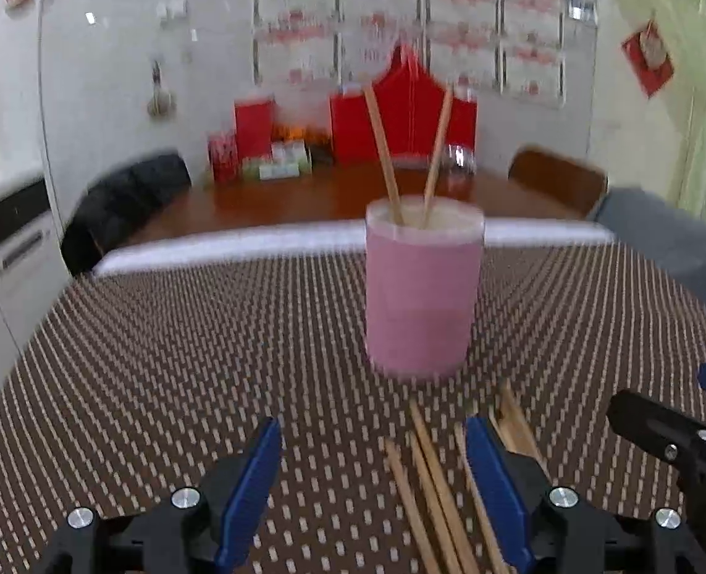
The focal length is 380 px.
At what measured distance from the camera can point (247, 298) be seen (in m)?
0.367

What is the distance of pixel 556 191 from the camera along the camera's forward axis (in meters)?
0.903

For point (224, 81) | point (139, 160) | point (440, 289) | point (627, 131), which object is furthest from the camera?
point (627, 131)

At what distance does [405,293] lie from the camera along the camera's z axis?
23.5 cm

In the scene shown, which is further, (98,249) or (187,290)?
(98,249)

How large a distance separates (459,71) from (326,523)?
130.3 cm

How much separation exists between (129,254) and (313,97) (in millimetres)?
845

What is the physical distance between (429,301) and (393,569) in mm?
156

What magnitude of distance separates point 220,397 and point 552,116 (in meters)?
1.442

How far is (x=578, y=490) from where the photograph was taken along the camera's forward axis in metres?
0.169

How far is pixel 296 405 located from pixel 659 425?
0.210 metres

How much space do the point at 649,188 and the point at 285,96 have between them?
1.763 metres

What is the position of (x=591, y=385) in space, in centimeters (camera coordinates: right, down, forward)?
(18.4, 7.2, 24.5)

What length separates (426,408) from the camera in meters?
0.237

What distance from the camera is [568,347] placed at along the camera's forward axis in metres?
0.287

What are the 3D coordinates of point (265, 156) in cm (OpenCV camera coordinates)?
(-25.0, -37.9, 103.1)

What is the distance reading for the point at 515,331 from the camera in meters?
0.310

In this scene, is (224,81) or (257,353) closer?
(257,353)

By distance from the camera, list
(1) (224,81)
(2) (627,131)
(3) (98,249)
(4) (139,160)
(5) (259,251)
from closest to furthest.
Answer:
(5) (259,251) → (3) (98,249) → (4) (139,160) → (1) (224,81) → (2) (627,131)

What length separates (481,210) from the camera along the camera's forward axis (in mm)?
627

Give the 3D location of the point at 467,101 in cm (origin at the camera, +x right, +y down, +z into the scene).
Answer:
(31.5, -53.5, 95.9)

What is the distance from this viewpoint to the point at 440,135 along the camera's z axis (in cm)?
27.7

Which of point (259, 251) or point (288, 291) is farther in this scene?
point (259, 251)
